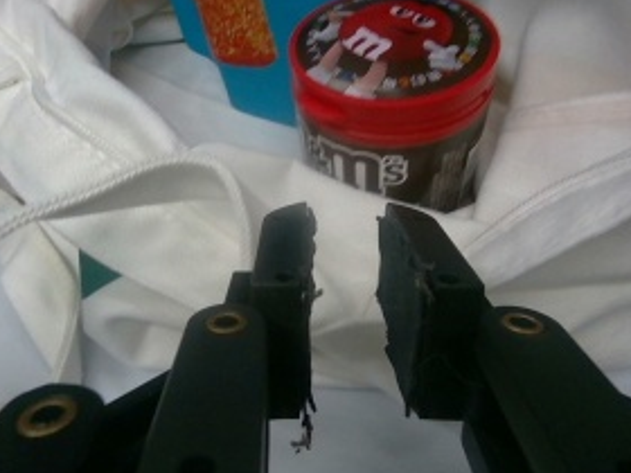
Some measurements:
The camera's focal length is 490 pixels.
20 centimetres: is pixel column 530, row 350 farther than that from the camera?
nope
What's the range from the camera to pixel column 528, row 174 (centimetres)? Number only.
15.6
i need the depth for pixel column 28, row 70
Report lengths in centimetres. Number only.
18.6
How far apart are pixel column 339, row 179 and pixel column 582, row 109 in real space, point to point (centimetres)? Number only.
7.8
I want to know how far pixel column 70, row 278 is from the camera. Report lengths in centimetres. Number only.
17.7
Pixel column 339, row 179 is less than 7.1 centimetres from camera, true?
nope
